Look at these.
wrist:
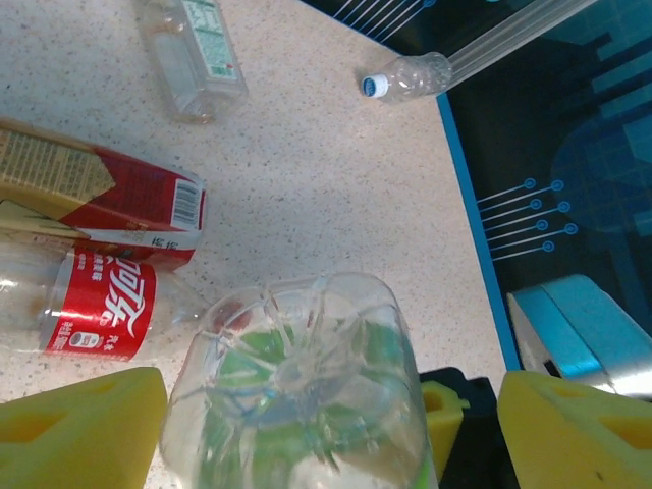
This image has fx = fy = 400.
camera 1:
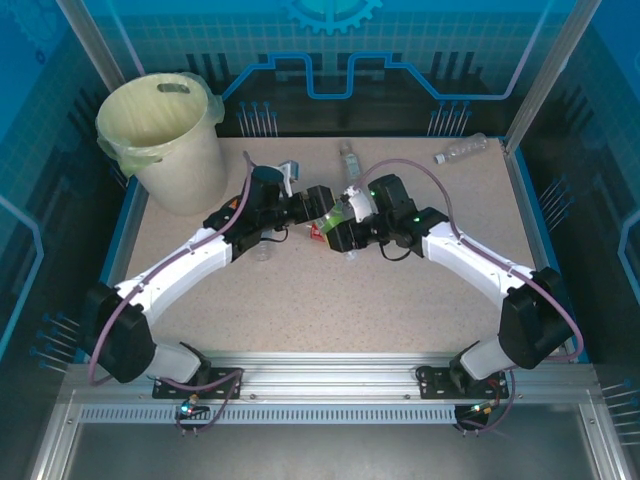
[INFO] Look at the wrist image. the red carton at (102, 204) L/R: left
